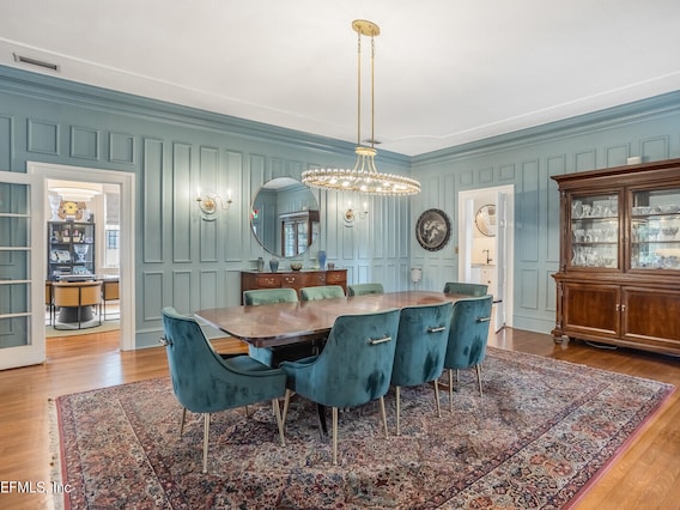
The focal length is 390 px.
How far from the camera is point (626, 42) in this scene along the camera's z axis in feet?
11.2

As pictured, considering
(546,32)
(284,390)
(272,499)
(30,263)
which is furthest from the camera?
(30,263)

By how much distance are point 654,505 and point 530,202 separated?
14.9ft

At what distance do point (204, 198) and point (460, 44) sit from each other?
3397 millimetres

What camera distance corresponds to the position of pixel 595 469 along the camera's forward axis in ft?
7.21

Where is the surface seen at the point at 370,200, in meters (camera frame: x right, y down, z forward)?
(0.53, -0.96, 6.95)

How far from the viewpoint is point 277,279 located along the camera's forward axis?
5.23 meters

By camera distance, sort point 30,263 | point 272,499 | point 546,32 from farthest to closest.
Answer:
point 30,263 → point 546,32 → point 272,499

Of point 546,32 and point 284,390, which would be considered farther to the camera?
point 546,32

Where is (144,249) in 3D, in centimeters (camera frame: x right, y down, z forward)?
(-234, -7, 459)

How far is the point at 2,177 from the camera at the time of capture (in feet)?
12.0

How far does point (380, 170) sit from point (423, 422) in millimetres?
5061

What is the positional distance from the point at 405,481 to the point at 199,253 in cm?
387

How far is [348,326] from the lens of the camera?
7.18ft

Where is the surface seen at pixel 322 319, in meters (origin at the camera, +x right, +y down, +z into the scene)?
(-0.12, 0.44, 2.70)

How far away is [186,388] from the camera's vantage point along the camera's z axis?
6.96 ft

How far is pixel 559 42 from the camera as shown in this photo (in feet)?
11.2

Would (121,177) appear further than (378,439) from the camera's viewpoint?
Yes

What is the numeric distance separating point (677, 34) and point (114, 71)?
4.97 metres

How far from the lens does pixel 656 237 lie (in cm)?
454

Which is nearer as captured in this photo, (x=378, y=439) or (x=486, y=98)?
(x=378, y=439)

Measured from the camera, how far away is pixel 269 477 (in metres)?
2.04

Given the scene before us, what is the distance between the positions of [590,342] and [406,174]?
13.4ft
